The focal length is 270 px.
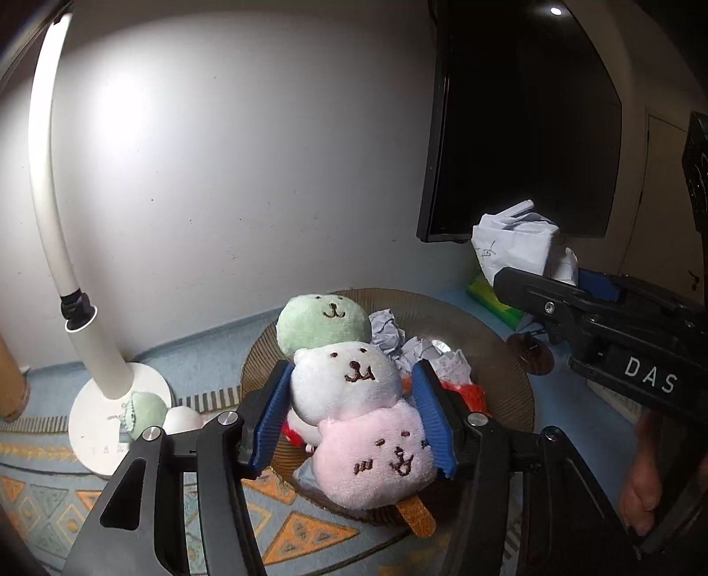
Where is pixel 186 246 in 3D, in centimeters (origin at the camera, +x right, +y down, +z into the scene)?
(-17.9, -5.4, 25.4)

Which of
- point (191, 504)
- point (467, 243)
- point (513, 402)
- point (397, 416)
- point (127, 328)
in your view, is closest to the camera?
point (397, 416)

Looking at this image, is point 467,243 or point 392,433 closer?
point 392,433

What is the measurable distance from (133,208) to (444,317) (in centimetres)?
37.4

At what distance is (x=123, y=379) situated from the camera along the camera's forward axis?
0.214 metres

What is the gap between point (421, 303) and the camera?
1.081 ft

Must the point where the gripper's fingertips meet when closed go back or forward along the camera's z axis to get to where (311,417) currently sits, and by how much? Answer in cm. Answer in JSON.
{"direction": "back", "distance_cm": 3.3}

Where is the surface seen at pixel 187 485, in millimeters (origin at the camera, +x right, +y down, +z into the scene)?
(-148, 172, 168)

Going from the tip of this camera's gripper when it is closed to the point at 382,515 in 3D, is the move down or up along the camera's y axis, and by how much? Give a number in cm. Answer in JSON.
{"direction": "down", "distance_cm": 9.7}

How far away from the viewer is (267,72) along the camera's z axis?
196mm

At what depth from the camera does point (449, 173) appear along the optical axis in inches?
9.05

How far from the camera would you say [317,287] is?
362 millimetres

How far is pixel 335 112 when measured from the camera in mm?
251

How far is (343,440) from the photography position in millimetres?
86

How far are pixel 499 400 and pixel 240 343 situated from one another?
309 mm

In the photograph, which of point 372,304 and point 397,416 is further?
point 372,304

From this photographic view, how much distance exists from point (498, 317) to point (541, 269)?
366mm

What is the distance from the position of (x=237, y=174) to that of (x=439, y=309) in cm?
27.8

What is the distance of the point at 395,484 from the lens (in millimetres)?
77

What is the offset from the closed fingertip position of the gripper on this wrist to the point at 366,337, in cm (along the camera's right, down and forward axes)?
(0.8, -1.4, 0.5)

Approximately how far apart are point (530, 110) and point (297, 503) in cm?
48.5

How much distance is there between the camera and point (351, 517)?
12.0 cm

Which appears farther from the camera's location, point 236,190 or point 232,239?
point 232,239

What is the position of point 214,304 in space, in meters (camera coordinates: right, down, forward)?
(-0.167, 0.010, 0.302)

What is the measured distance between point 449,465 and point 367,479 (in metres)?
0.030

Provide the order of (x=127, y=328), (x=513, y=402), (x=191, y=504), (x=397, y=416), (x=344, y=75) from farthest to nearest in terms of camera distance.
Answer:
(x=127, y=328) → (x=344, y=75) → (x=513, y=402) → (x=191, y=504) → (x=397, y=416)

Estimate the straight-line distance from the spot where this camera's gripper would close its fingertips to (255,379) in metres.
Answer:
0.126
